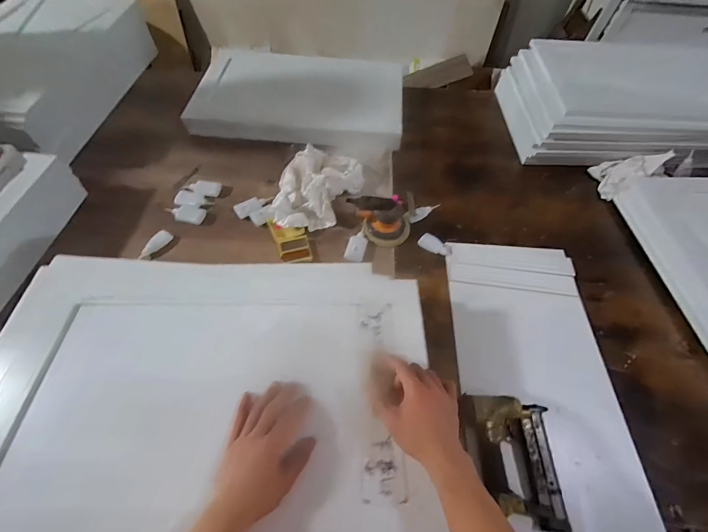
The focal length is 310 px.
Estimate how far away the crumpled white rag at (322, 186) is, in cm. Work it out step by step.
Opposite edges: (313, 145), (285, 227)
Actual size ~ 22.8 cm
Apparent size = sqrt((313 - 285)**2 + (227 - 145)**2) = 87 px
Depth = focal length * actual size / apparent size = 310 * 22.8 / 87 = 81.2 cm
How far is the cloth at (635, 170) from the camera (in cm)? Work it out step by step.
Opposite edges: (597, 189), (675, 153)
Actual size ~ 24.2 cm
Apparent size = sqrt((675 - 597)**2 + (189 - 153)**2) = 86 px
Depth = focal length * actual size / apparent size = 310 * 24.2 / 86 = 87.2 cm
